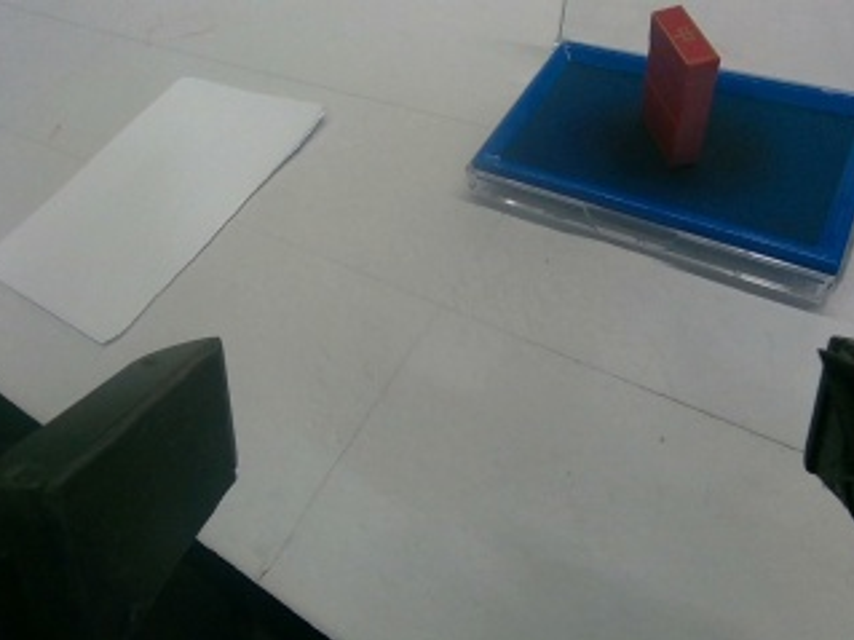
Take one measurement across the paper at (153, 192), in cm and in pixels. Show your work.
True span ~ 14.3 cm
Edges: (42, 304), (252, 94)
Span in pixels = sqrt((252 - 42)**2 + (304 - 94)**2) = 297 px
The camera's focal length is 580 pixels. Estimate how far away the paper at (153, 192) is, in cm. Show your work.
Depth = focal length * true span / span in pixels = 580 * 14.3 / 297 = 27.9 cm
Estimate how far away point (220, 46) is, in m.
0.341
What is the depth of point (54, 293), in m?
0.252
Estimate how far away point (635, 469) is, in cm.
17.3
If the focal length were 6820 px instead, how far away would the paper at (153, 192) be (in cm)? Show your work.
Depth = focal length * true span / span in pixels = 6820 * 14.3 / 297 = 328.4 cm
